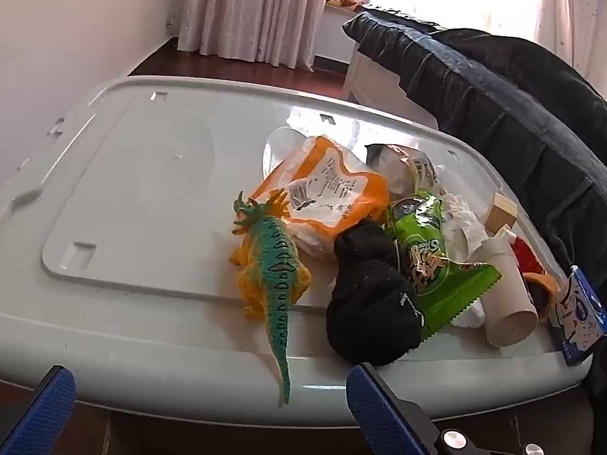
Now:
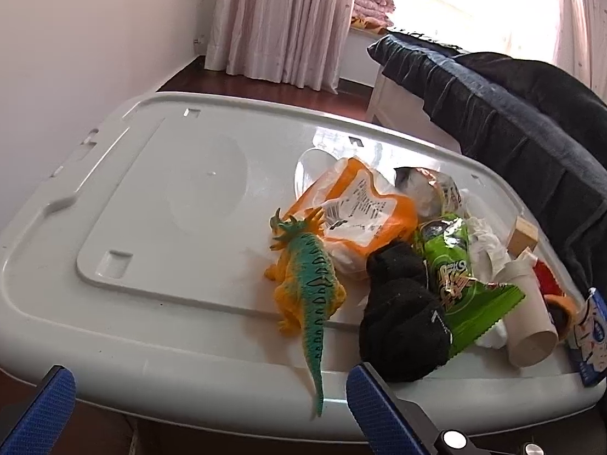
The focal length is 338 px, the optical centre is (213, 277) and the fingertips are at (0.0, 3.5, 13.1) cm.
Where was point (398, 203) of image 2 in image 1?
[369, 181]
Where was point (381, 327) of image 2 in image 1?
[349, 311]
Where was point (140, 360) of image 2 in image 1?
[105, 353]
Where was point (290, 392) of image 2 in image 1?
[257, 380]
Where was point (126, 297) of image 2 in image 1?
[92, 289]
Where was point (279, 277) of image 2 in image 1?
[243, 261]
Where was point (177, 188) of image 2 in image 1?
[143, 174]
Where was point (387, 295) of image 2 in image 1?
[354, 277]
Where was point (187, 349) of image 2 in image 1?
[153, 339]
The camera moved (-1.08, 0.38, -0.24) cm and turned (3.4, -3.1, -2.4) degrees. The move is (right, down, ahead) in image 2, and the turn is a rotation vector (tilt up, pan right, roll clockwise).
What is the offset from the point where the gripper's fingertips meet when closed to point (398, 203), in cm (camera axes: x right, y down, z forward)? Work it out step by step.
Match in image 1: (369, 181)
Lens distortion: too large to triangulate
Depth ≈ 25.3 cm
Right of the camera ≈ 15.9 cm
Down from the camera ≈ -6.3 cm
Offset = (right, down, depth) - fingertips = (15.9, -6.3, 25.3) - (0.0, 3.5, 13.1) = (15.9, -9.8, 12.2) cm
Between the fingers? no
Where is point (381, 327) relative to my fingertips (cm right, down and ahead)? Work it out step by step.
Match in image 1: (349, 311)
Lens distortion: too large to triangulate
Depth ≈ 15.8 cm
Right of the camera ≈ 8.7 cm
Down from the camera ≈ 2.6 cm
Offset = (right, down, depth) - fingertips = (8.7, 2.6, 15.8) - (0.0, 3.5, 13.1) = (8.7, -0.9, 2.7) cm
Between the fingers? no
